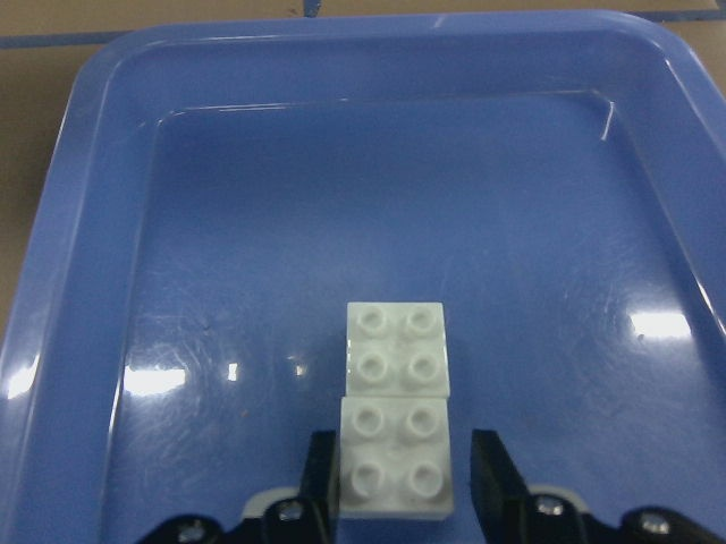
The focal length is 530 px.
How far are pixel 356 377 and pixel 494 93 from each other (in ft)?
0.546

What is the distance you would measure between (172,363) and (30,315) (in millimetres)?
46

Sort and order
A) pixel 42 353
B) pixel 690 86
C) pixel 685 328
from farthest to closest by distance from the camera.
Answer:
pixel 690 86
pixel 685 328
pixel 42 353

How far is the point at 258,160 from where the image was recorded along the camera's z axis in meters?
0.233

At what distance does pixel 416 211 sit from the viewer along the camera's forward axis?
221mm

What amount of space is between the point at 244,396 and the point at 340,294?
5.1cm

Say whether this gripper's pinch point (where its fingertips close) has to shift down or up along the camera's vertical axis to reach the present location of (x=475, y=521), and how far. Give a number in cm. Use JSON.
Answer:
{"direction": "down", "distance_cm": 1.9}

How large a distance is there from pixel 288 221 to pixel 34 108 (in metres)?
0.141

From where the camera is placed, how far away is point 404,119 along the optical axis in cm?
24.8

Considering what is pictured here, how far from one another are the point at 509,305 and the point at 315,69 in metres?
0.137

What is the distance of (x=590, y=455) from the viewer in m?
0.171

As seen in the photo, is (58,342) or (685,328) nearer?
(58,342)

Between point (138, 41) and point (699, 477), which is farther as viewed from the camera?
point (138, 41)

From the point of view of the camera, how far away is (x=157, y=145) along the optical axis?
0.776 feet

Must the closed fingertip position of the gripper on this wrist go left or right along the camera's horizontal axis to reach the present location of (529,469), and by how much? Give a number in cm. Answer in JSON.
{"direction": "right", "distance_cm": 4.1}

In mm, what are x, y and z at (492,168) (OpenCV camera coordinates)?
(56, -46, 234)

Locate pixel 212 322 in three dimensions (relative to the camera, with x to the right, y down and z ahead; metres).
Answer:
(-0.056, 0.018, 0.193)

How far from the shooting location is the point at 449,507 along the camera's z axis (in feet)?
0.467

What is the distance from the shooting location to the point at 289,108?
0.821 ft

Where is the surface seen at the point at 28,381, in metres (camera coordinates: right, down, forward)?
(-0.097, 0.031, 0.151)

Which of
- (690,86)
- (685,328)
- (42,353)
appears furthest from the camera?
(690,86)

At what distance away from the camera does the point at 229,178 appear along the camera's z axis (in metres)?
0.228

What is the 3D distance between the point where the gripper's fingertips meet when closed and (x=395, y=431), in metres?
0.015

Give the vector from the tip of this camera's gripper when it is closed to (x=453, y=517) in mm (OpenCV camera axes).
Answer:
(15, 18, 1)

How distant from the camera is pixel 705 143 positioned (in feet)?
0.686

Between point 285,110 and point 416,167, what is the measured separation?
70 millimetres

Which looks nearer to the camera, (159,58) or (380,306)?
(380,306)
